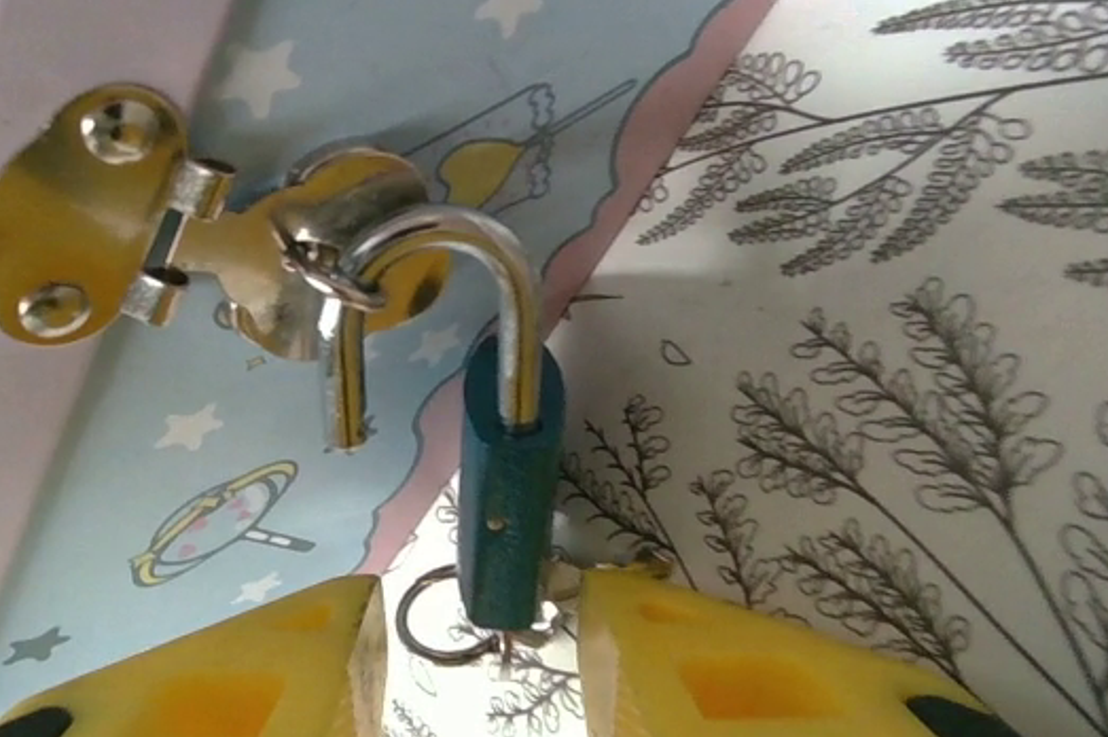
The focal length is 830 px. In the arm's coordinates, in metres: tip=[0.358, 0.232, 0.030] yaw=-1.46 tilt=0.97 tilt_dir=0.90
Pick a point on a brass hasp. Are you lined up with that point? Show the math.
Brass hasp: pixel (191, 223)
Spot straight below the gripper: (503, 606)
Error right in the picture: about 0.005 m, ignoring height (the point only appears left of the landing spot because of the viewpoint)
Error up in the picture: about 0.037 m
Picture right, in the arm's axes = (cos(yaw), sin(yaw)) = (cos(-1.46), sin(-1.46)) = (0.111, -0.994)
Picture up, in the arm's axes = (-sin(yaw), cos(yaw)) = (0.994, 0.111)
Move = error right * picture right + error up * picture up = 0.005 * (0.111, -0.994) + 0.037 * (0.994, 0.111) = (0.037, -0.001) m
Target = tip + move = (0.358, 0.232) + (0.037, -0.001) = (0.395, 0.231) m
Distance to move = sqrt(0.037^2 + (-0.001)^2) = 0.037 m
Lined up (within 0.02 m)? 0.037 >= 0.02, so no
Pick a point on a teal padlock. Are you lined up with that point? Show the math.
Teal padlock: pixel (509, 488)
Spot straight below the gripper: (503, 606)
Error right in the picture: about 0.008 m
Error up in the picture: about 0.013 m
Picture right, in the arm's axes = (cos(yaw), sin(yaw)) = (cos(-1.46), sin(-1.46)) = (0.111, -0.994)
Picture up, in the arm's axes = (-sin(yaw), cos(yaw)) = (0.994, 0.111)
Move = error right * picture right + error up * picture up = 0.008 * (0.111, -0.994) + 0.013 * (0.994, 0.111) = (0.014, -0.007) m
Target = tip + move = (0.358, 0.232) + (0.014, -0.007) = (0.372, 0.225) m
Distance to move = sqrt(0.014^2 + (-0.007)^2) = 0.016 m
Lined up (within 0.02 m)? 0.016 < 0.02, so yes
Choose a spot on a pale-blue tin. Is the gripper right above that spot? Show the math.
Pale-blue tin: pixel (636, 22)
Spot straight below the gripper: (503, 606)
Error right in the picture: about 0.026 m
Error up in the picture: about 0.061 m
Picture right, in the arm's axes = (cos(yaw), sin(yaw)) = (cos(-1.46), sin(-1.46)) = (0.111, -0.994)
Picture up, in the arm's axes = (-sin(yaw), cos(yaw)) = (0.994, 0.111)
Move = error right * picture right + error up * picture up = 0.026 * (0.111, -0.994) + 0.061 * (0.994, 0.111) = (0.064, -0.019) m
Target = tip + move = (0.358, 0.232) + (0.064, -0.019) = (0.422, 0.213) m
Distance to move = sqrt(0.064^2 + (-0.019)^2) = 0.067 m
Lined up (within 0.02 m)? 0.067 >= 0.02, so no
